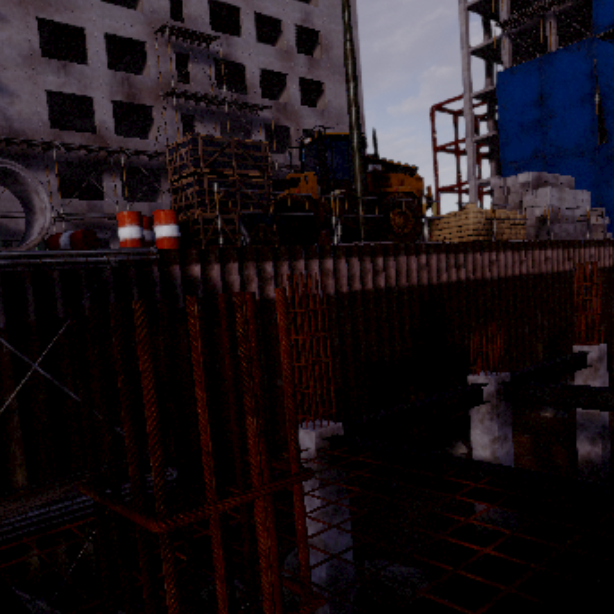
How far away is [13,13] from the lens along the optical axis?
3259 cm

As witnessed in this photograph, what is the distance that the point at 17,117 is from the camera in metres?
32.4

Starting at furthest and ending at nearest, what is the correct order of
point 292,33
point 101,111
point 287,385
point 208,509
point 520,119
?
point 520,119 > point 292,33 > point 101,111 > point 287,385 > point 208,509

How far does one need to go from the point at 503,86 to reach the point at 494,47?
139 inches

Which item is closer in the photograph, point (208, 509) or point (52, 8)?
point (208, 509)

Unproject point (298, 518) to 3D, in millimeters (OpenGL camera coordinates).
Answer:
(-29, -639, -1679)

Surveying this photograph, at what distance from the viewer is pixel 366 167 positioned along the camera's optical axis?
21.0 meters

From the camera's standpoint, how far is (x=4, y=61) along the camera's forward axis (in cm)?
3211

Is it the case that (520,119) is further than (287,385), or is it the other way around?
(520,119)

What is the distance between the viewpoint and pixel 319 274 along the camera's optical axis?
14697 millimetres

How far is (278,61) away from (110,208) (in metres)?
18.8

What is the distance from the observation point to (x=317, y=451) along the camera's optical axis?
27.6 ft

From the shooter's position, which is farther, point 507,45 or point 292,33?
point 507,45

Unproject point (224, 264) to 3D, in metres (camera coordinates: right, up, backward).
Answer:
(-1.88, 0.93, -12.93)

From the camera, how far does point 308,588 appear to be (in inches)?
66.3

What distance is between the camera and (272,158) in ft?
147

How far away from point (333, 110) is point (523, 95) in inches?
625

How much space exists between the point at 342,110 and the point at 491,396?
139 feet

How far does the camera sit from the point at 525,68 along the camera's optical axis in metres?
49.9

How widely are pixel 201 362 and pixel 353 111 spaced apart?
54.1 feet

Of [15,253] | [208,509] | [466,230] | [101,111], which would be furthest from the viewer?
[101,111]

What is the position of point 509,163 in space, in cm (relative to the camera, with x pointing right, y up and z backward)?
(1732, 1214, -5141)

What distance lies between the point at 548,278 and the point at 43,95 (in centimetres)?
2893
